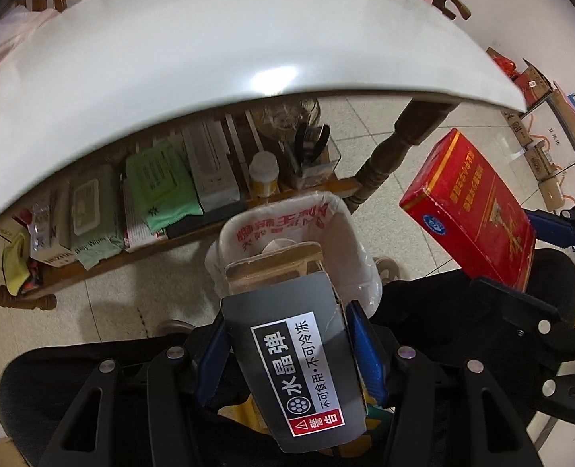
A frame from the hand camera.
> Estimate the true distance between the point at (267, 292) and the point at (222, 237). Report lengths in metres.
0.277
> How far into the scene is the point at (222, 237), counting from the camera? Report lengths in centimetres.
36.1
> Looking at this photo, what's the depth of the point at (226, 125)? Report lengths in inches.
19.4
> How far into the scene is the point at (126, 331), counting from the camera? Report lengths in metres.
0.489
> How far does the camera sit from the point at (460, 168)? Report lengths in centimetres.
9.4
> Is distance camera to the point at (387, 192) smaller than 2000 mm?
yep
